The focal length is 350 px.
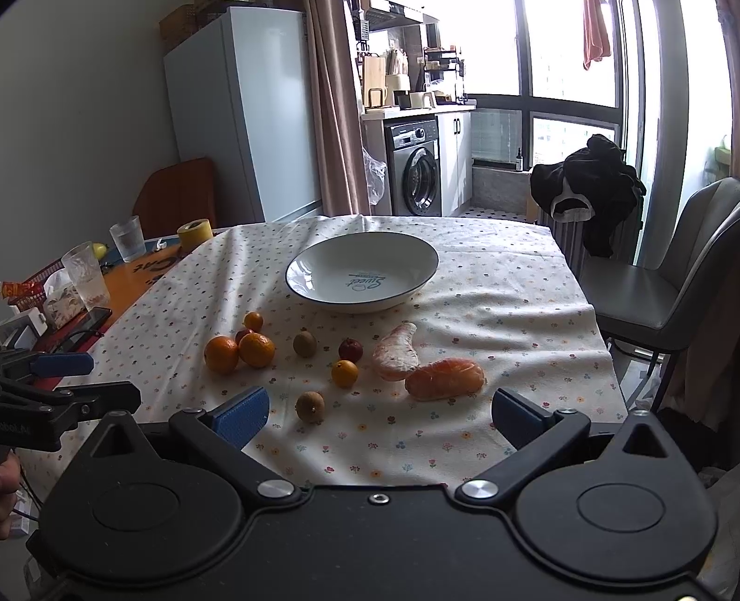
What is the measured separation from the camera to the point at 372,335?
400mm

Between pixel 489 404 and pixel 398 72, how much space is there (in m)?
2.801

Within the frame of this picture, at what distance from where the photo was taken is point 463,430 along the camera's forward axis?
276mm

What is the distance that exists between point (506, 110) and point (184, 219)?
8.524ft

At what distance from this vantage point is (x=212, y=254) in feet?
2.171

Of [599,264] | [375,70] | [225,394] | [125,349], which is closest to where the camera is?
[225,394]

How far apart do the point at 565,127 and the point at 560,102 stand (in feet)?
0.724

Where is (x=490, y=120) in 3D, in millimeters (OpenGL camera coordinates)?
(1035, 1566, -2610)

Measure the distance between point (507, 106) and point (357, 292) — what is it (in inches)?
110.23

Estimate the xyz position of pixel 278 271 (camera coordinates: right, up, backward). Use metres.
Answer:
(-0.152, 0.049, -0.564)

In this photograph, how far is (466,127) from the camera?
2552 millimetres

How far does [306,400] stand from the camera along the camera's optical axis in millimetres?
298

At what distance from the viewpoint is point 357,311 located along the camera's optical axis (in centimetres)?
41.2

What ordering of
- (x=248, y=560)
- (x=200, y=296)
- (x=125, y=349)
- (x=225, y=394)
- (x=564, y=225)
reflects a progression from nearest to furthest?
(x=248, y=560)
(x=225, y=394)
(x=125, y=349)
(x=200, y=296)
(x=564, y=225)

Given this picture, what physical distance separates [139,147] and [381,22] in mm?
1777

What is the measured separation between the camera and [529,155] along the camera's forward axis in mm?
2550

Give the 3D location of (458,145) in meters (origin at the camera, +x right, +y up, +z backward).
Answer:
(0.688, 1.221, -2.479)

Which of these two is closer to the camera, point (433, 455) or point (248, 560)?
point (248, 560)

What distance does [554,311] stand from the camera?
0.383m

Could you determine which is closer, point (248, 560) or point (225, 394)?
point (248, 560)

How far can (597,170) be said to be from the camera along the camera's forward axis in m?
1.008

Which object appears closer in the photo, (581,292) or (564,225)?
(581,292)

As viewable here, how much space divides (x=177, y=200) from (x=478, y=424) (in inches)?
54.81
